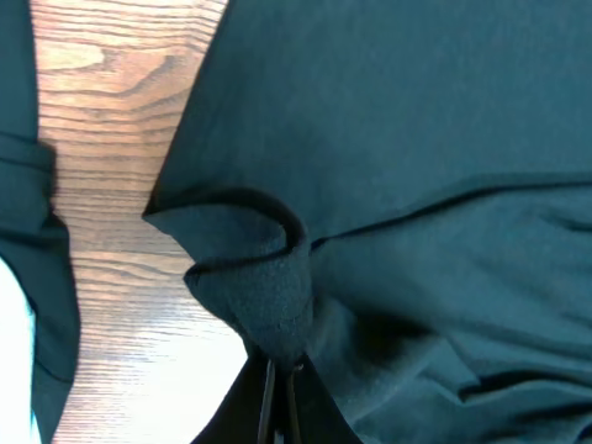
Input: How far would I have to move to get from point 497,19 to point 458,65 in a straight line? Measure in cm. Format: JSON
Output: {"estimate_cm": 3.5}
Input: How far would I have to move to get from point 397,418 to point 16,299 in a straight line? Measure in cm. Format: JSON
Output: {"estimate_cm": 28.2}
Input: How far would I have to move to get from point 233,373 to point 149,316 in a straight line? Measure in cm. Format: JSON
Output: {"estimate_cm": 7.2}
Input: Given point 16,299 and point 281,342, return the one closer to the camera. Format: JSON
Output: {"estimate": "point 281,342"}
Input: Compute the depth of point 458,65 in camera coordinates. Measure in cm. Format: JSON
Output: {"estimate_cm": 25.3}
Input: Find the depth of point 397,418. Measure in cm. Format: JSON
Output: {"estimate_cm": 31.3}
Input: Could you check if point 497,19 is closer to the camera than 50 centimeters? Format: JSON
Output: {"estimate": true}
Input: What's the depth of point 149,316 in this frame? Measure in cm. Format: JSON
Output: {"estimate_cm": 26.5}
